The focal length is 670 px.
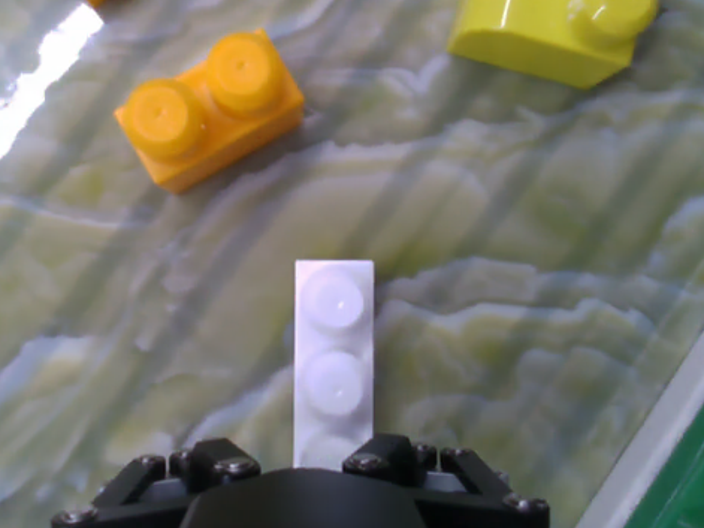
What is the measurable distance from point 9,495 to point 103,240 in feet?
0.37

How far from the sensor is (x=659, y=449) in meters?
0.28

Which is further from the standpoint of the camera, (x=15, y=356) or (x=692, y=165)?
(x=692, y=165)

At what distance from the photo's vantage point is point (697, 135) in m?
0.30

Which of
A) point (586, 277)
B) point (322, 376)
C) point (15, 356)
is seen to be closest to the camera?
point (322, 376)

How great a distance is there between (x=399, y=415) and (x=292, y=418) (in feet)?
0.15

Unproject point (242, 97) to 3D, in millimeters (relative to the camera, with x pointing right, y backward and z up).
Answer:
(-37, -226, 56)

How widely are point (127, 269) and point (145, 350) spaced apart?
3.4 cm

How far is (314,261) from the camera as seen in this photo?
0.869 feet

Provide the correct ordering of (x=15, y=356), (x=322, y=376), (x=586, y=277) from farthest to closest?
1. (x=586, y=277)
2. (x=15, y=356)
3. (x=322, y=376)

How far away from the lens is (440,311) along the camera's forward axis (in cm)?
28.8

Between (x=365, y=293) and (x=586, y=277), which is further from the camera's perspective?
(x=586, y=277)

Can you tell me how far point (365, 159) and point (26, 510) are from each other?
202mm

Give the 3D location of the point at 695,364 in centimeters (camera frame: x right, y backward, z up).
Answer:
(14.4, -29.4, -4.2)

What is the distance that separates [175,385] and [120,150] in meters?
0.10

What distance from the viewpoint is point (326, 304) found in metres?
0.24

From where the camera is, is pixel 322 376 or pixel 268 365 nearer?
pixel 322 376

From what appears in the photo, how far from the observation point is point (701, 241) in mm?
297

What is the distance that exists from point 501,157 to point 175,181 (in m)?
0.14

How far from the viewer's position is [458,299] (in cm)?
28.8

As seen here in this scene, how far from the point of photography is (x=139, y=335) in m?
0.28

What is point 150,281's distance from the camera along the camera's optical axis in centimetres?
27.7

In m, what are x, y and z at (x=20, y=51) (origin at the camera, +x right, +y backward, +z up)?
(-0.136, -0.271, 0.087)
